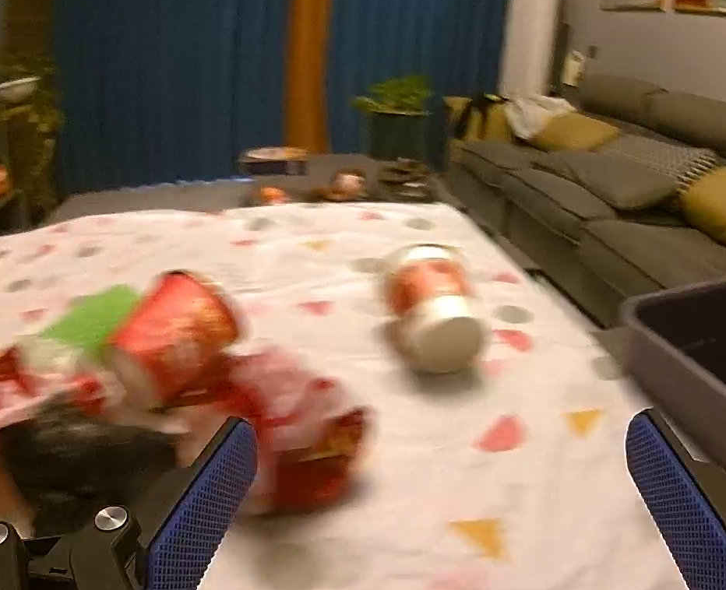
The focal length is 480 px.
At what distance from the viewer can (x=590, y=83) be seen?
2441 mm

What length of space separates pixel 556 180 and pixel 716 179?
67.4 cm

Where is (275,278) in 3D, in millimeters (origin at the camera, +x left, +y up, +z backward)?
(83, 16, -443)

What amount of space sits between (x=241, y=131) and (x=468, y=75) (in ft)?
5.299

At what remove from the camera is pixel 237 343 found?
345 millimetres

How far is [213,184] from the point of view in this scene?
300.5cm

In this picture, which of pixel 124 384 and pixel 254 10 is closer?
pixel 124 384

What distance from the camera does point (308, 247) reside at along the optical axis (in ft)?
1.657

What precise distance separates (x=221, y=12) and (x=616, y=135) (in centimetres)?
249.0

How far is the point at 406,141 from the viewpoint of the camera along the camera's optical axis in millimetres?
1310

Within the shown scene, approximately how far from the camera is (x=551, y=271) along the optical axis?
1.723 metres

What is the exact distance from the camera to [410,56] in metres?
2.939

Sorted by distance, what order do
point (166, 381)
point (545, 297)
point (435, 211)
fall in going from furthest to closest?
point (435, 211), point (545, 297), point (166, 381)

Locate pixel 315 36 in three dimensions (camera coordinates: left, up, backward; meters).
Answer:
(0.363, 1.672, -2.769)

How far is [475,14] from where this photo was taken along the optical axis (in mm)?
2857

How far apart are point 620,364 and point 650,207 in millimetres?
1541

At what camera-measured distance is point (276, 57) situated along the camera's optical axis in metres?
2.789

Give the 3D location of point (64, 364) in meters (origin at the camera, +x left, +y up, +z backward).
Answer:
(0.187, -0.042, -0.250)

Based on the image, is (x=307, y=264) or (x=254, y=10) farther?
(x=254, y=10)

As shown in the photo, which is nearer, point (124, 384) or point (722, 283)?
point (124, 384)

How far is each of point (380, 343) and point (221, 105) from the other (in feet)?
9.745

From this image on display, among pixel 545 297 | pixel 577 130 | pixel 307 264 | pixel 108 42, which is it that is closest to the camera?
pixel 545 297

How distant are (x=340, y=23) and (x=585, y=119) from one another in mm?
1685
